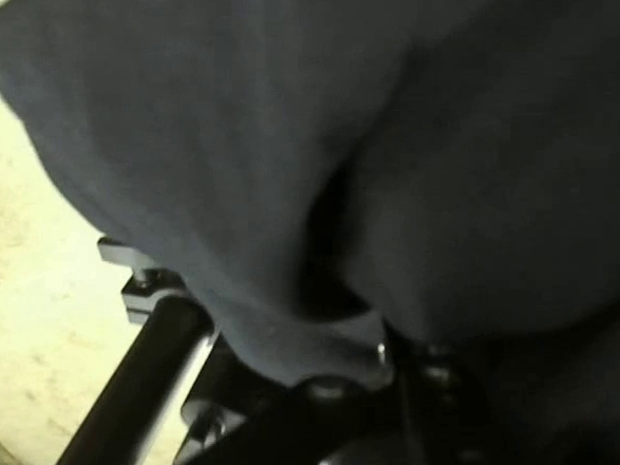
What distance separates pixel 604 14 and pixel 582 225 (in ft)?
0.10

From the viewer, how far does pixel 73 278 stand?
207.7 cm

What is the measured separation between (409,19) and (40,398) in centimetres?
264.7

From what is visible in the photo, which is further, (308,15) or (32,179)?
(32,179)

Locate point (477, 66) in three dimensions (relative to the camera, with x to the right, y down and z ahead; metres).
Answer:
(0.024, -0.024, 0.112)

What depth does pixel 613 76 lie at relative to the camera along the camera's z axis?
0.362ft

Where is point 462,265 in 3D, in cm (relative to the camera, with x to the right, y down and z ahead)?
(2.3, 0.5, 11.8)

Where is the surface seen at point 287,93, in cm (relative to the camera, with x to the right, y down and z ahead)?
(-0.3, -2.0, 11.4)

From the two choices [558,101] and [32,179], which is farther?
[32,179]

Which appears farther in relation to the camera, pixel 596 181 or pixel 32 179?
pixel 32 179

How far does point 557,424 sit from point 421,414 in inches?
0.82

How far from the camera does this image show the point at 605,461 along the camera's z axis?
10.1 cm

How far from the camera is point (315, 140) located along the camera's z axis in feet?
0.38

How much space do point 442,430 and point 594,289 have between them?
0.114 ft

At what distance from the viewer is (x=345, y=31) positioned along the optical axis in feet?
0.36

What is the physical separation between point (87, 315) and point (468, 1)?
7.110 feet

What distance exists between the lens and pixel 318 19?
109 mm

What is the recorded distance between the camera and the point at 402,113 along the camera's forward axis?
0.381 ft

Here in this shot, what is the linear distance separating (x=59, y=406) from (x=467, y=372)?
2604 millimetres

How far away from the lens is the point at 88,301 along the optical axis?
6.952ft

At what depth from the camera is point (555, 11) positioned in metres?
0.11
